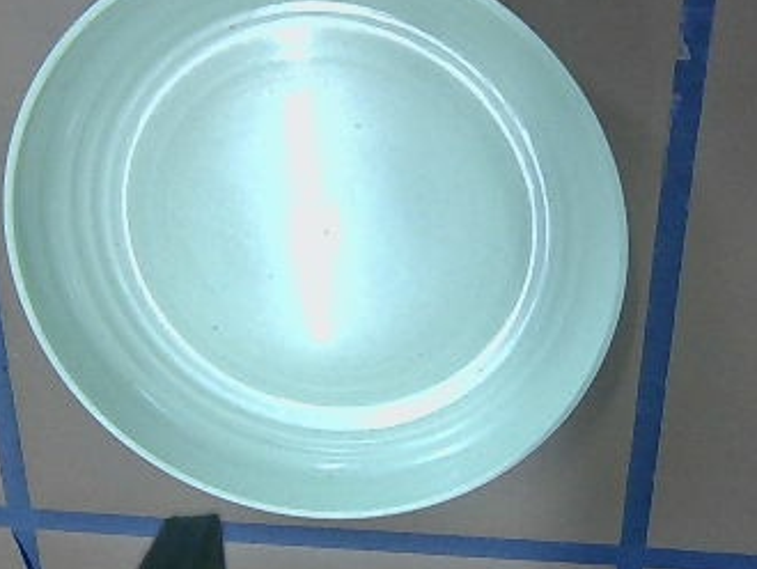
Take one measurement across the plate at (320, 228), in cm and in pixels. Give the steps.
Actual span ≈ 19.7 cm
Edge pixels: (5, 225), (625, 225)
Apparent span = 625 - 5 = 620 px
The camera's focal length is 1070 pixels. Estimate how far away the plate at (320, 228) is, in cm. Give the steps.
Distance = focal length · actual span / apparent span = 1070 · 19.7 / 620 = 34.0 cm
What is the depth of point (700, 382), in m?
0.377
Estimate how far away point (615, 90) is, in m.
0.337
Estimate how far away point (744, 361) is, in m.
0.372
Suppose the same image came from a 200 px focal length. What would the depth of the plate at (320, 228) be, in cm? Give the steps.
Distance = focal length · actual span / apparent span = 200 · 19.7 / 620 = 6.4 cm
